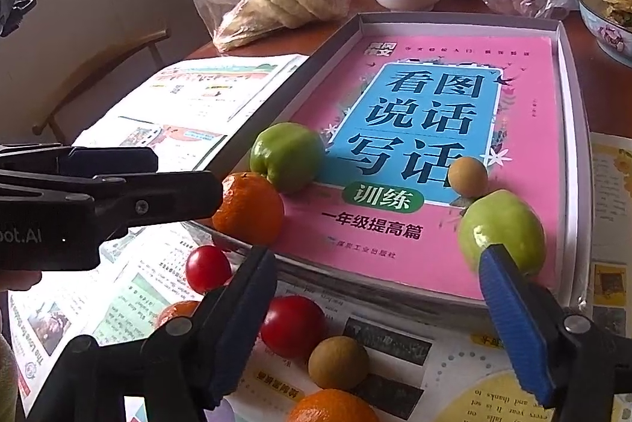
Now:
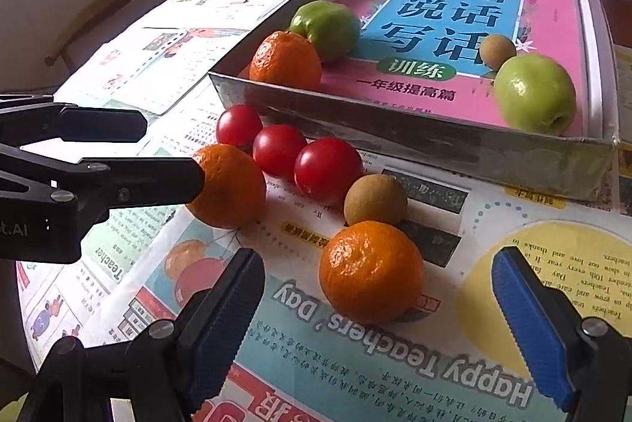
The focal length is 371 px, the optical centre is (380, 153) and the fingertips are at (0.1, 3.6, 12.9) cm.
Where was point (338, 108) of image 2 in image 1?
[300, 268]
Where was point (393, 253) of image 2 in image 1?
out of view
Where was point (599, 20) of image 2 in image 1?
[579, 116]
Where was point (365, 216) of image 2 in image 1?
[326, 383]
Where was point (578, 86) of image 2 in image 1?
[552, 214]
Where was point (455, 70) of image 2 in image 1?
[423, 197]
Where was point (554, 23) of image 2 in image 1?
[532, 120]
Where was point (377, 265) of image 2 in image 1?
out of view
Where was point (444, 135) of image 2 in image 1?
[402, 301]
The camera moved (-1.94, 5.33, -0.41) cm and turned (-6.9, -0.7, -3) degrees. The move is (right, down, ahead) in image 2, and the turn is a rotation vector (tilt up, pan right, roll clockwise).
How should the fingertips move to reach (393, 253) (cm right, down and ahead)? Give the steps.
In image 1: out of view, so can't triangulate
Depth ≈ 12.4 cm
Right of the camera = (x - centre x) · depth / focal length = (393 - 380) · 12.4 / 371 = 0.4 cm
Down from the camera = (y - centre y) · depth / focal length = (253 - 153) · 12.4 / 371 = 3.3 cm
From the fingertips = (right, down, depth) - fingertips = (0.4, 3.3, 12.4) - (0.1, 3.6, 12.9) = (0.3, -0.3, -0.5) cm
If I closed now, would that point be between the fingertips? yes
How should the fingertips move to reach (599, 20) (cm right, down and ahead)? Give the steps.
In image 1: (579, 116)
Lens distortion: too large to triangulate
Depth ≈ 21.3 cm
Right of the camera ≈ 15.2 cm
Down from the camera ≈ -9.3 cm
From the fingertips = (right, down, depth) - fingertips = (15.2, -9.3, 21.3) - (0.1, 3.6, 12.9) = (15.1, -12.9, 8.4) cm
If I closed now, would that point be between the fingertips? no
